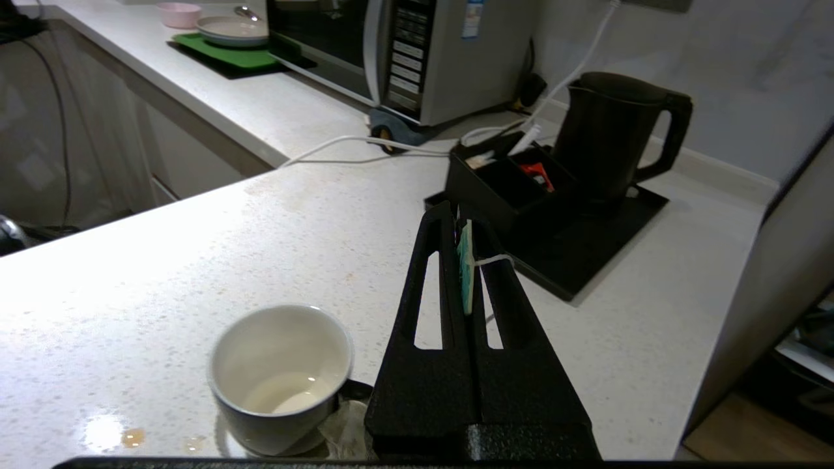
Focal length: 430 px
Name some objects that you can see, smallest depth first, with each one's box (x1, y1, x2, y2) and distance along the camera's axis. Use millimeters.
- white mug: [208, 304, 353, 456], 319 mm
- black tray: [425, 187, 669, 301], 549 mm
- black electric kettle: [553, 72, 693, 204], 584 mm
- red packet: [519, 163, 554, 192], 633 mm
- silver microwave oven: [266, 0, 538, 126], 707 mm
- black tray: [166, 41, 316, 79], 959 mm
- green cutting board: [173, 33, 278, 70], 984 mm
- white plate: [197, 16, 268, 47], 1044 mm

